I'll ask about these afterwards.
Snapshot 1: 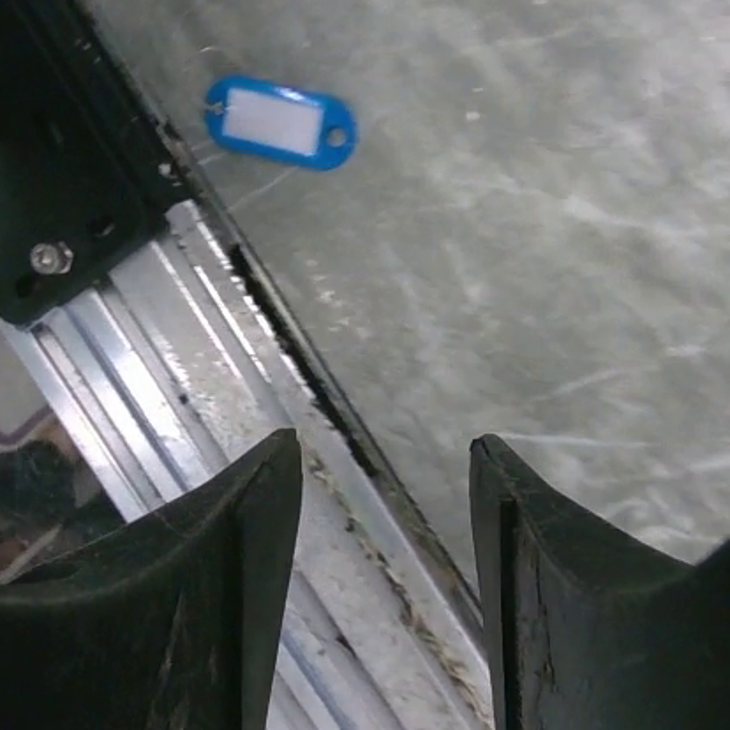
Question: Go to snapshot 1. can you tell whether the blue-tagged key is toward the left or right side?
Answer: left

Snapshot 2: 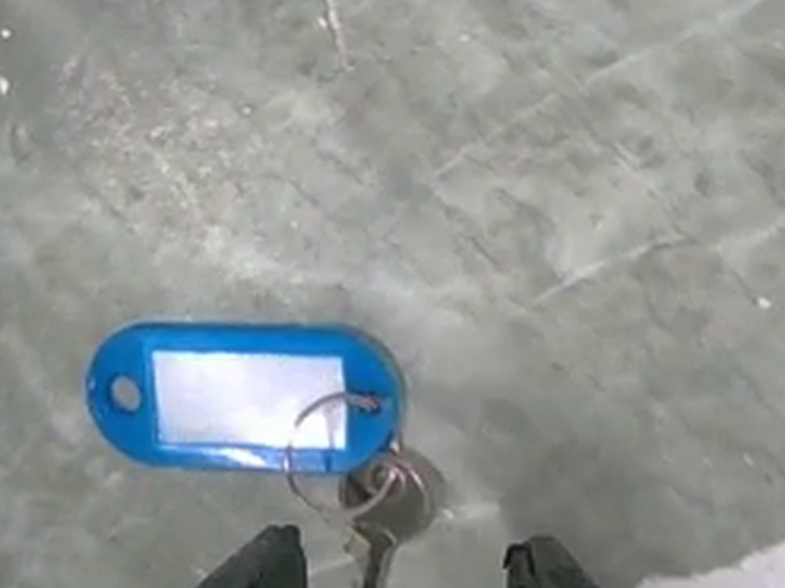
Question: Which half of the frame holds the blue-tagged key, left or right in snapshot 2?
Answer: left

